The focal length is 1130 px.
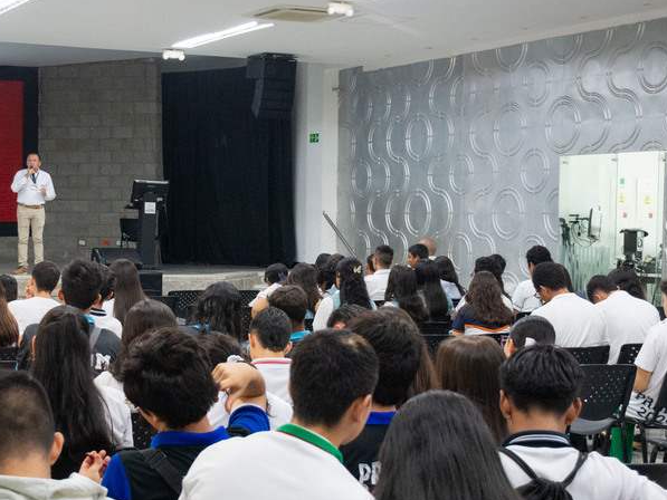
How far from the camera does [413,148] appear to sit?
14318 millimetres

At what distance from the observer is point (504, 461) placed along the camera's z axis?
263 centimetres

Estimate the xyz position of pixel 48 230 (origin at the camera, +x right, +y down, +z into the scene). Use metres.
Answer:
(-4.30, -0.30, 16.76)

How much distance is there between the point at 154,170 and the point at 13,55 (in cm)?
265

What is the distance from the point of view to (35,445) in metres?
2.16

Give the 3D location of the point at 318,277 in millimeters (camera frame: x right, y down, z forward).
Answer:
(-108, 198, 8173)

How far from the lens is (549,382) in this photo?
2.73 m

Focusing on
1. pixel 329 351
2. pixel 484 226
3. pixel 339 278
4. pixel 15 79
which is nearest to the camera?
pixel 329 351

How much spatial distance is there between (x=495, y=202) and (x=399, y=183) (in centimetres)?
183

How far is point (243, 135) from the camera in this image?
16.6 metres

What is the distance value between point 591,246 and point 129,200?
759cm

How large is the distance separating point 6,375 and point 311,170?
13.4 metres

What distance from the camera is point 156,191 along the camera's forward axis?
14.1m

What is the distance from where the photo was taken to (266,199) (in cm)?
1633

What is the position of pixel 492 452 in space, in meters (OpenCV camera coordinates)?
(0.25, 0.32, 1.82)

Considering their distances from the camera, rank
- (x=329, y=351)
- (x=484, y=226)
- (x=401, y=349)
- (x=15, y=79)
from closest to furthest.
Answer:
(x=329, y=351) → (x=401, y=349) → (x=484, y=226) → (x=15, y=79)

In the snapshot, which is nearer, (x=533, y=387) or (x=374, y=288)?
(x=533, y=387)

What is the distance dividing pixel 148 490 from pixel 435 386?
1185mm

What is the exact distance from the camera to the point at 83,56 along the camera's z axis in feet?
53.3

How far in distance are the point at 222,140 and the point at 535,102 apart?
582 cm

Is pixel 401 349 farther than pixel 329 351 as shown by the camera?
Yes

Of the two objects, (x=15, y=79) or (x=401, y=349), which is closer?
(x=401, y=349)

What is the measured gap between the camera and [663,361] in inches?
234
